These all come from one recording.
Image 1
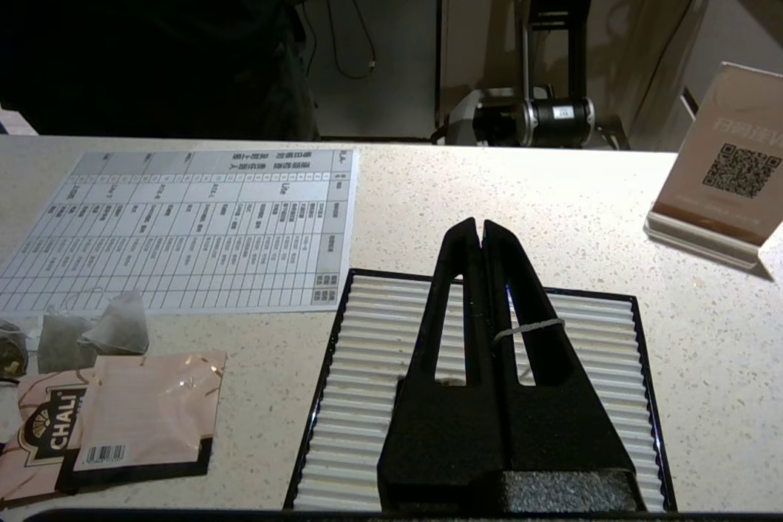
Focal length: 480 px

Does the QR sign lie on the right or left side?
right
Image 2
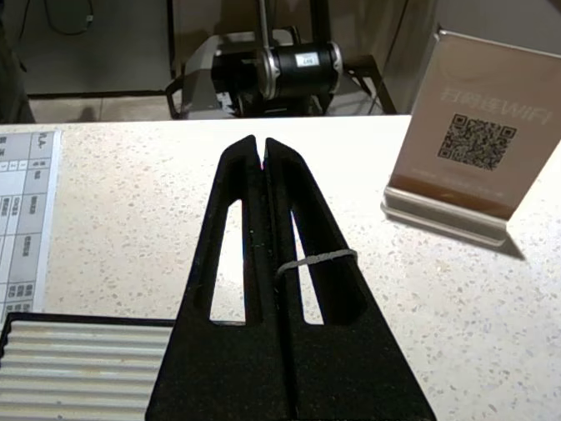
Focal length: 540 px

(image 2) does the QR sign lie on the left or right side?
right
